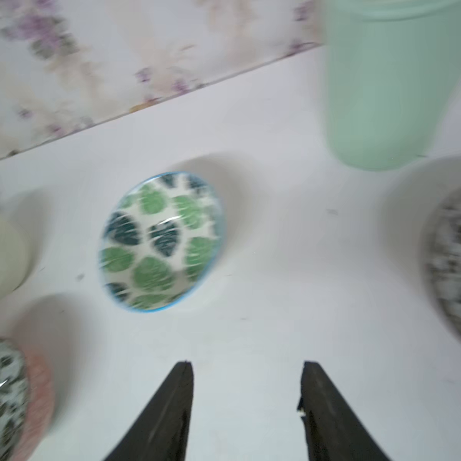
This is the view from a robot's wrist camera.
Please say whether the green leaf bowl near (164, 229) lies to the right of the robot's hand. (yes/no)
No
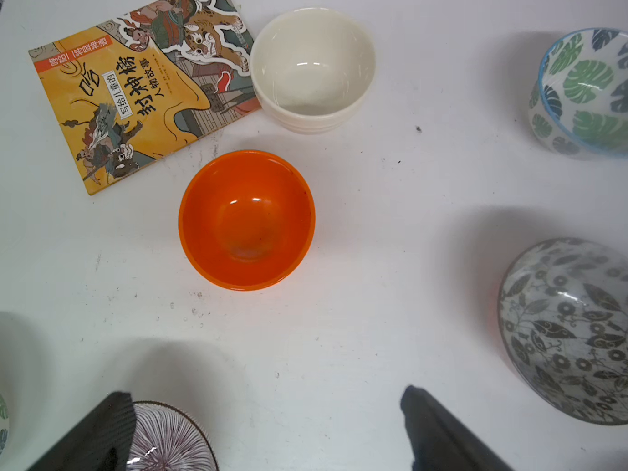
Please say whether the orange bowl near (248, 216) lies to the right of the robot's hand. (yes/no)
No
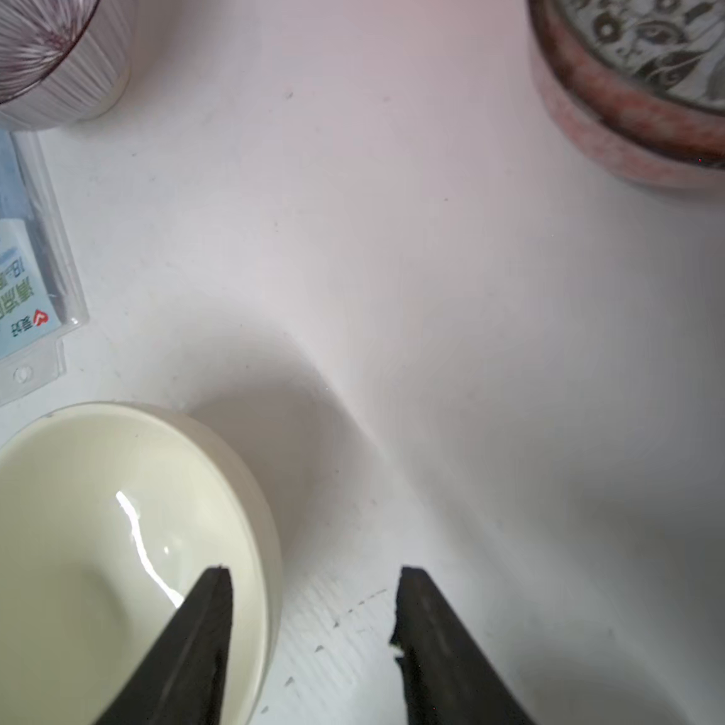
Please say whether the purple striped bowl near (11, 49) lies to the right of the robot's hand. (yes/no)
No
